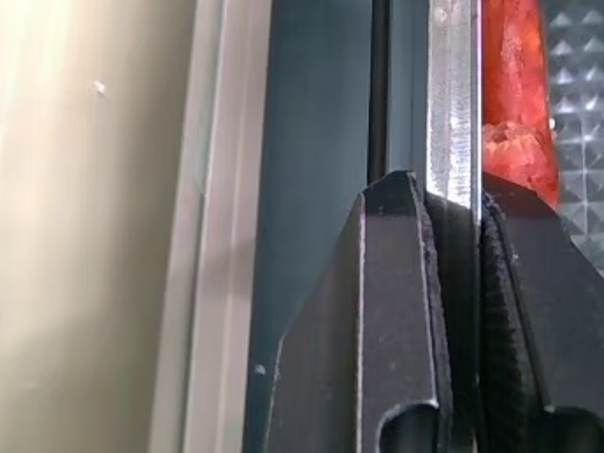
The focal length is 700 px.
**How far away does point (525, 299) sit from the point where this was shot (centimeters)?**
It's roughly 6.6 cm from the lens.

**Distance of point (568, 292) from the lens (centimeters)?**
Depth: 6.7 cm.

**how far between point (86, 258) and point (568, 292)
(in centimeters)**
About 13.1 cm apart.

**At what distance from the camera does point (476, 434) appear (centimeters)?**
That's 7.5 cm.

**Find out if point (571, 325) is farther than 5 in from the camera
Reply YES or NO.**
NO

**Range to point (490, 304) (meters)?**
Roughly 0.072 m.

